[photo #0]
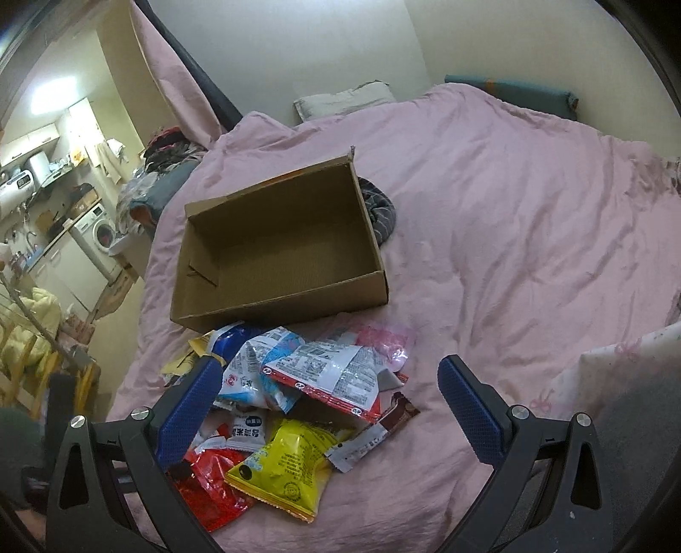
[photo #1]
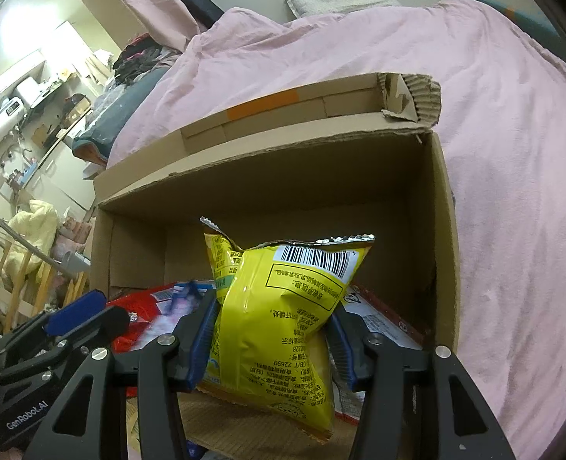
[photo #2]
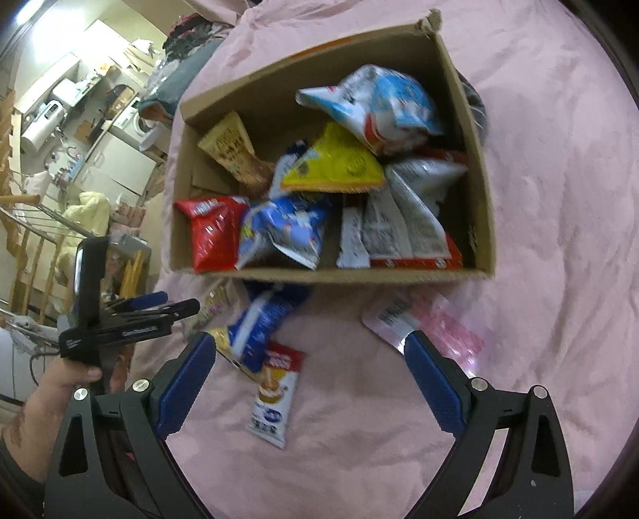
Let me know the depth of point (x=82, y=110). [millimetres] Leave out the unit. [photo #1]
1746

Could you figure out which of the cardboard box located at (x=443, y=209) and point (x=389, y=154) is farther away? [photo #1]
point (x=389, y=154)

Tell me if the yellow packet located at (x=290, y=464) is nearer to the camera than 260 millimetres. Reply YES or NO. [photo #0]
YES

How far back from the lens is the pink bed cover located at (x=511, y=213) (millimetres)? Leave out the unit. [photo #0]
355

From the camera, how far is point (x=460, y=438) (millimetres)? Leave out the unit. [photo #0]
177

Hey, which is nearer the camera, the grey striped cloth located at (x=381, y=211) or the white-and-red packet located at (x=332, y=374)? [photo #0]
white-and-red packet

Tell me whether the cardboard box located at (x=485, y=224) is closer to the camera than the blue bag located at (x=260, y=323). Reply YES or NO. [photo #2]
YES

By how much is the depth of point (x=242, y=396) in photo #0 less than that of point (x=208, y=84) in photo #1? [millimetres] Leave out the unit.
318

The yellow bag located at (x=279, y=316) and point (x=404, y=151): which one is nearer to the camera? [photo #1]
yellow bag located at (x=279, y=316)

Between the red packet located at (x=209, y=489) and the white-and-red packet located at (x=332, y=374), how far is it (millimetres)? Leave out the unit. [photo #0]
168

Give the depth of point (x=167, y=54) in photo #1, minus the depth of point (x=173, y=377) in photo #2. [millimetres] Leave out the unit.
562

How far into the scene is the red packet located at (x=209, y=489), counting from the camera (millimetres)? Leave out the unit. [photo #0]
167

